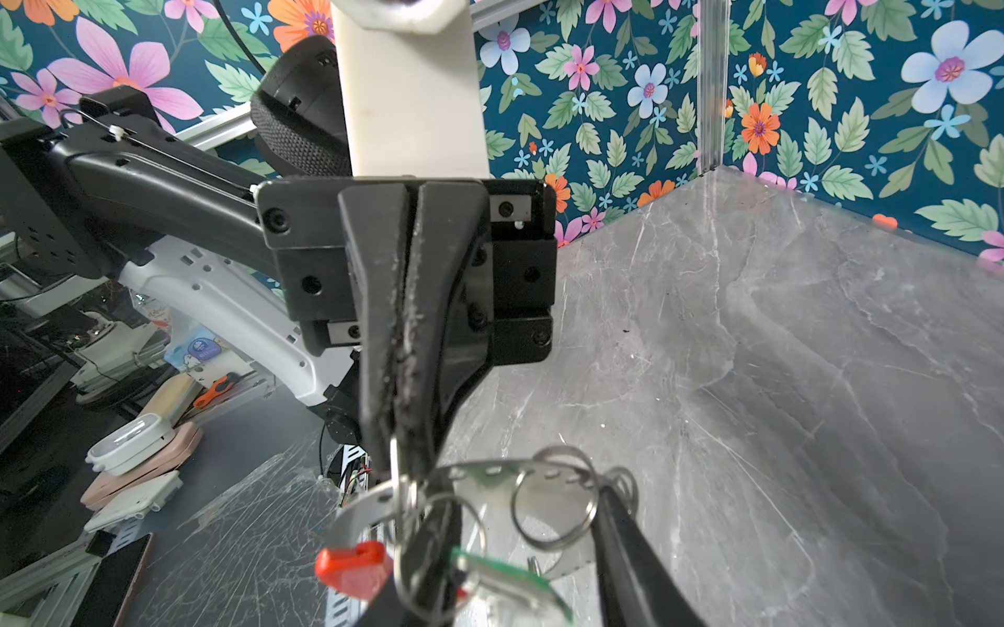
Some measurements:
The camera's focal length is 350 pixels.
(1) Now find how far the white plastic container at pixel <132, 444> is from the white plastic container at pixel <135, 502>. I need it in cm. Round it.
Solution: 9 cm
